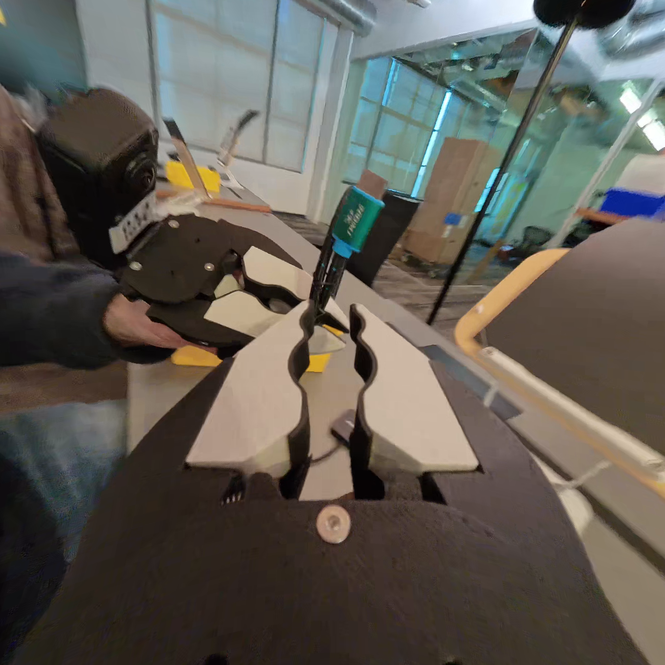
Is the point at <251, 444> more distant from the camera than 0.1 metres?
No.
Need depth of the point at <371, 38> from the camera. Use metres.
The distance between the lens and the point at <371, 38> is 3.835 metres.
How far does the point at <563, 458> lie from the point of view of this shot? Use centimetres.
The point at <563, 458> lies at roughly 50.9 centimetres from the camera.
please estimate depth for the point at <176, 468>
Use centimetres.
From where the picture was taken, the point at <176, 468> is about 6.2 centimetres away.
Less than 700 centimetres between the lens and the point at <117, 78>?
Yes.
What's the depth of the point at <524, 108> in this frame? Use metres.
The point at <524, 108> lies at roughly 2.941 metres from the camera.
